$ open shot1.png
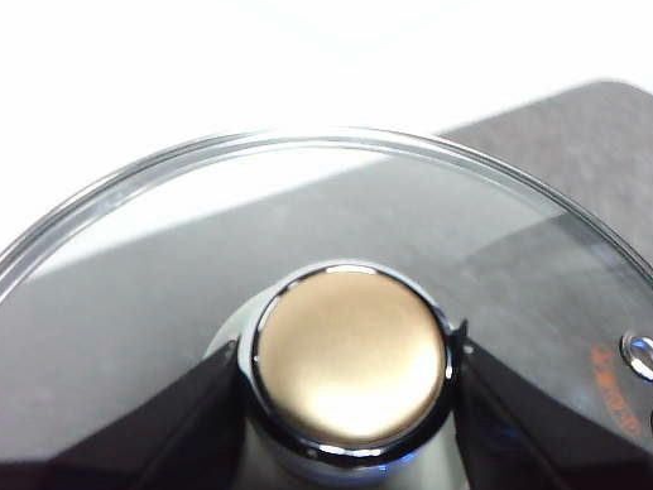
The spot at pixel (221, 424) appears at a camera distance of 0.105 m.
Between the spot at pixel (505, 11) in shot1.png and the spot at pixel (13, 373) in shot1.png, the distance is 0.785 m.
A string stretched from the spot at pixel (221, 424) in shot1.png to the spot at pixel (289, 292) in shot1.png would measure 0.027 m.
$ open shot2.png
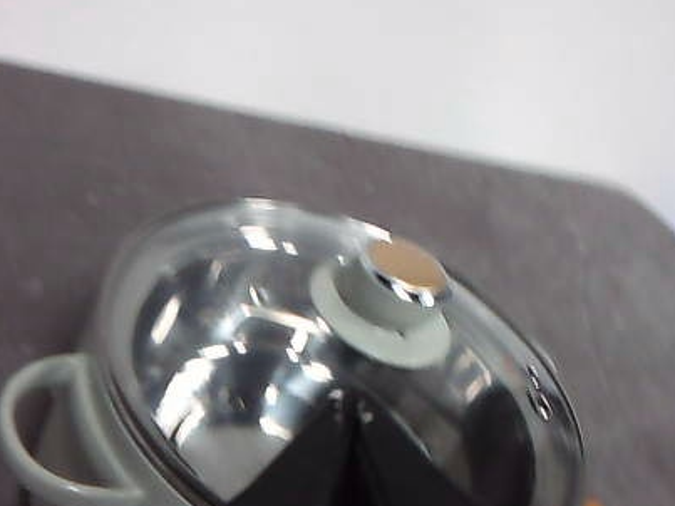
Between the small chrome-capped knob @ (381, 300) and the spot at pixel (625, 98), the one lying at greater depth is the spot at pixel (625, 98).
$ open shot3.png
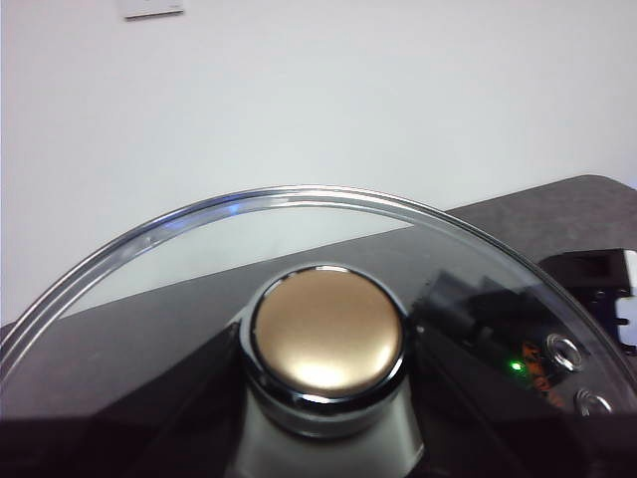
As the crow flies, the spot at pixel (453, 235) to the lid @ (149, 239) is 0.136 m.
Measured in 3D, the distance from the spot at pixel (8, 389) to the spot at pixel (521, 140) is 1.062 m.
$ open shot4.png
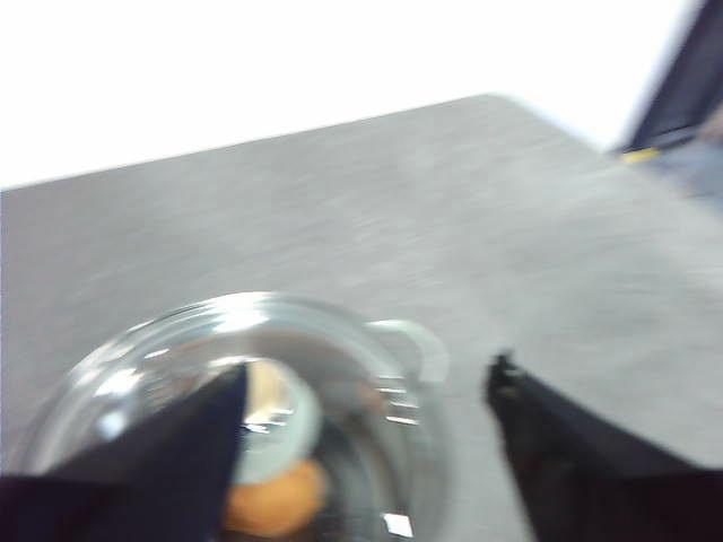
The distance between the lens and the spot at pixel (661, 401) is 0.533 m.
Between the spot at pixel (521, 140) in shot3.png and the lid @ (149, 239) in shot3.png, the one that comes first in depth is the lid @ (149, 239) in shot3.png.
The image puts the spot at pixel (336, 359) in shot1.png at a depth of 0.099 m.
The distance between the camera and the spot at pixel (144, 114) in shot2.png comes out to 0.757 m.
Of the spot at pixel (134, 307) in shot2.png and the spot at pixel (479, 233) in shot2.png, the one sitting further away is the spot at pixel (479, 233) in shot2.png.
